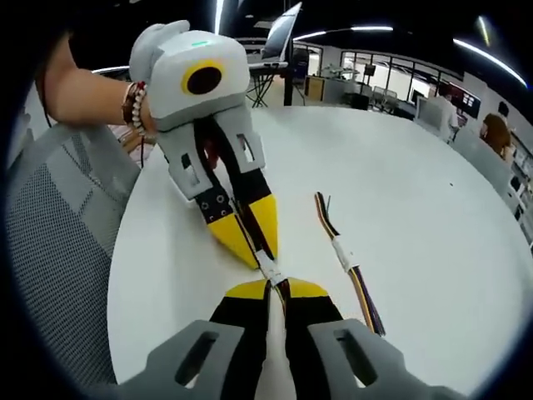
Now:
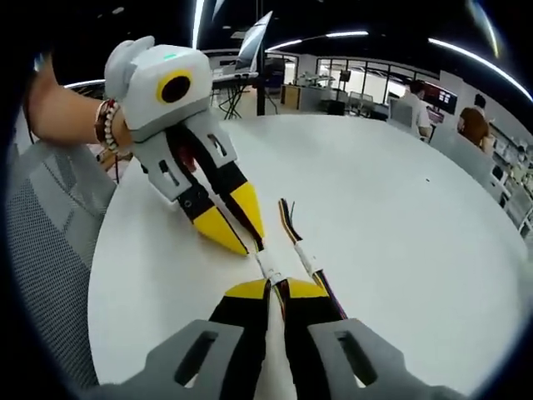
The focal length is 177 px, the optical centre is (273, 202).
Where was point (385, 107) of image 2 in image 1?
[409, 105]
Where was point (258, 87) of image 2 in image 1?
[286, 77]
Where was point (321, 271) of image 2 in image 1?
[357, 267]
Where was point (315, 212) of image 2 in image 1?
[349, 209]
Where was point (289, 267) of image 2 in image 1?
[326, 262]
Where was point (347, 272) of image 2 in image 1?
[379, 270]
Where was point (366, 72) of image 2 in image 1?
[391, 67]
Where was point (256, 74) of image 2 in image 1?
[286, 64]
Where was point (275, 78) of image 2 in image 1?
[300, 69]
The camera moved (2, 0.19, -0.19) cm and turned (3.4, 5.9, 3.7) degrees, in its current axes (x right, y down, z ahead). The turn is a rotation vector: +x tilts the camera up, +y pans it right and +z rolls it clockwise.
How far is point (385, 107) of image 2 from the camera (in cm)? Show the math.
Match in image 1: (409, 105)
Lens distortion: too large to triangulate
Depth by eye: about 326.4 cm
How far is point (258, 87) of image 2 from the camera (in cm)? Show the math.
Match in image 1: (286, 77)
Lens distortion: too large to triangulate
Depth by eye: about 61.1 cm
